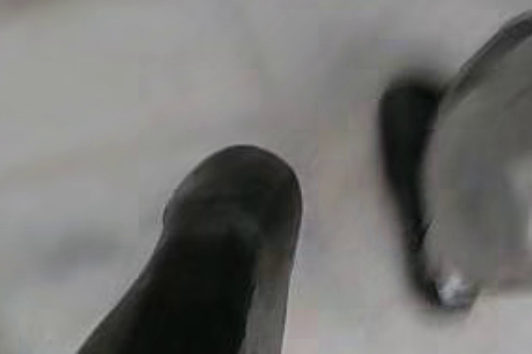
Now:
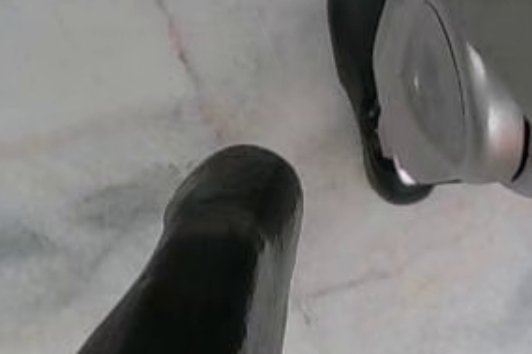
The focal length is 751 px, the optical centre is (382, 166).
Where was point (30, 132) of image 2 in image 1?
[109, 134]
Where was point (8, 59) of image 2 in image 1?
[92, 65]
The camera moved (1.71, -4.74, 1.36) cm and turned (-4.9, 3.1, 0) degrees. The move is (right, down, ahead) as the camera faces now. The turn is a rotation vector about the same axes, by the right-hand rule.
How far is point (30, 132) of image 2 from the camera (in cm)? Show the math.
Same point in image 1: (109, 134)
Lens distortion: small
With the camera's turn undone = (109, 134) rotated by (4.9, -3.1, 0) degrees = (60, 68)
Shift in y = 68 - 132 = -64 px
Pixels from centre = 68 - 166 = -98 px
Depth = (focal length * move down - pixels from centre * move ahead) / shift = (751 * (-4.74) - (-98) * 1.36) / (-64) = (-3559.74 - (-133.28)) / (-64) = -3426.46 / (-64) = 53.5 cm
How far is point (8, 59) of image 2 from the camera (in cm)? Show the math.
Same point in image 1: (92, 65)
Lens distortion: small
With the camera's turn undone = (92, 65) rotated by (4.9, -3.1, 0) degrees = (39, -4)
Shift in y = -4 - 59 = -63 px
Pixels from centre = -4 - 166 = -170 px
Depth = (focal length * move down - pixels from centre * move ahead) / shift = (751 * (-4.74) - (-170) * 1.36) / (-63) = (-3559.74 - (-231.2)) / (-63) = -3328.54 / (-63) = 52.8 cm
